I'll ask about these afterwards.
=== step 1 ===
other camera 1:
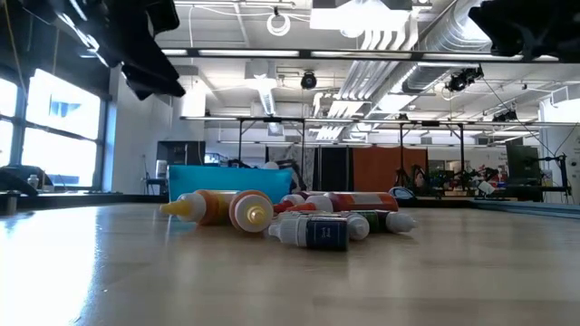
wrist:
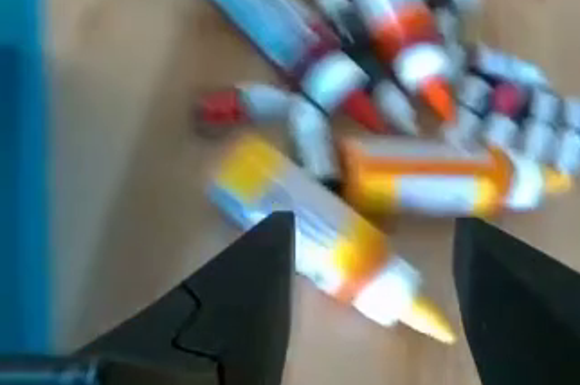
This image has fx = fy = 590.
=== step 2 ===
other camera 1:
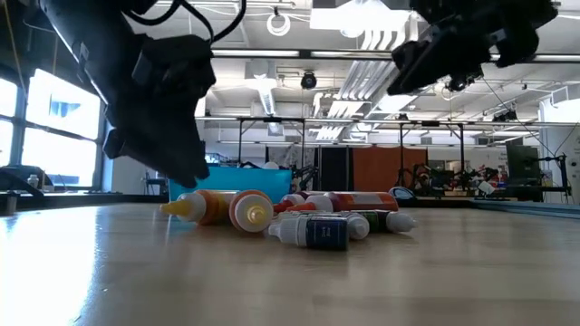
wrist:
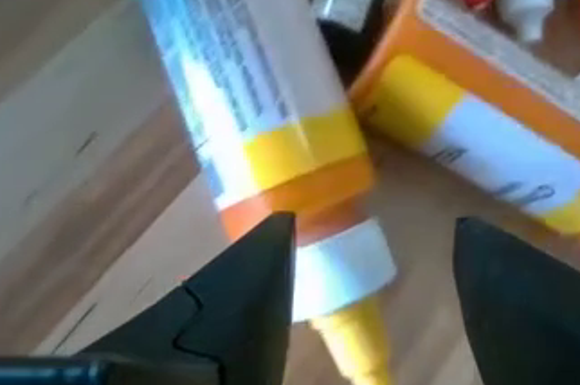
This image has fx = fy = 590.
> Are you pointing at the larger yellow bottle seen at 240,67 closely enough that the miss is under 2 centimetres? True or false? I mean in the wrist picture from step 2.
false
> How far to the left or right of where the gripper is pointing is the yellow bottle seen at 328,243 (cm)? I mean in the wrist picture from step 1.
Approximately 1.3 centimetres to the left.
